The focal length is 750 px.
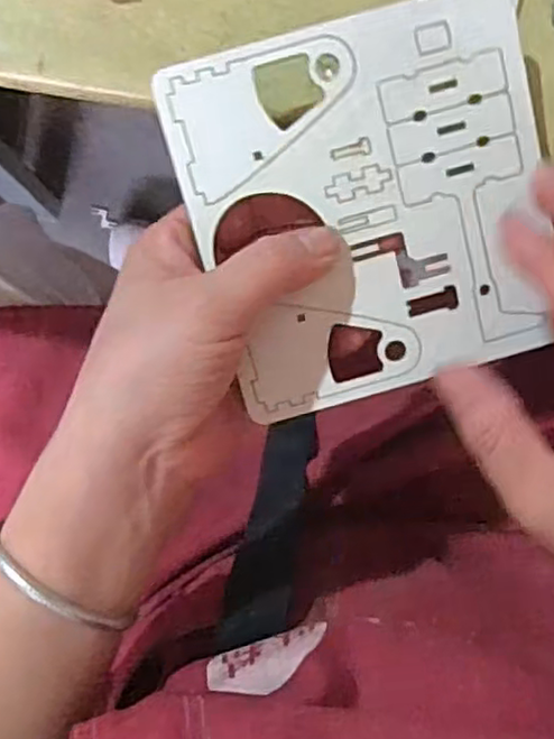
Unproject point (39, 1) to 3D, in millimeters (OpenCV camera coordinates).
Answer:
(-97, -150, 323)

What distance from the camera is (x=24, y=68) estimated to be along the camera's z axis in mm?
319

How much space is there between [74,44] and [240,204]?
9.7 cm

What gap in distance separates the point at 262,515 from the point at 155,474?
17.1cm

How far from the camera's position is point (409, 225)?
30.9cm

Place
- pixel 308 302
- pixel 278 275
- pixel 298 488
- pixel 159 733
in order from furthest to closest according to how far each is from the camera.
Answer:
1. pixel 298 488
2. pixel 308 302
3. pixel 278 275
4. pixel 159 733

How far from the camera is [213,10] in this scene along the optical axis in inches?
12.76

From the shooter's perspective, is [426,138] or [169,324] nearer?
[169,324]

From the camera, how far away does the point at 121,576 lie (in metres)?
0.294

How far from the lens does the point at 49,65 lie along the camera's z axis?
319 millimetres

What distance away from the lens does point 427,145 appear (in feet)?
0.999

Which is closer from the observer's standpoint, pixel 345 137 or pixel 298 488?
pixel 345 137

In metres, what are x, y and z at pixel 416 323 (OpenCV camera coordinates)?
(0.059, -0.019, 0.315)

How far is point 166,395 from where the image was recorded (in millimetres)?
271

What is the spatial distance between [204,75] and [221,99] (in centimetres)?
1.0

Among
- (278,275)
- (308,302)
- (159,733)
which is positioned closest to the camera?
(159,733)

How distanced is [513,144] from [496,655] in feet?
0.701

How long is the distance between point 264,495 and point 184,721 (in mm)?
214

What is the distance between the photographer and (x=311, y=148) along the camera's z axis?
0.302m

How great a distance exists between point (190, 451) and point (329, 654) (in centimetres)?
10.5

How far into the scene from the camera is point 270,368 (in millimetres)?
316

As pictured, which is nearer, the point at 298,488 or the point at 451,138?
the point at 451,138

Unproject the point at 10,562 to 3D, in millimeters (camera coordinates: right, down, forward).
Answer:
(-101, 74, 281)
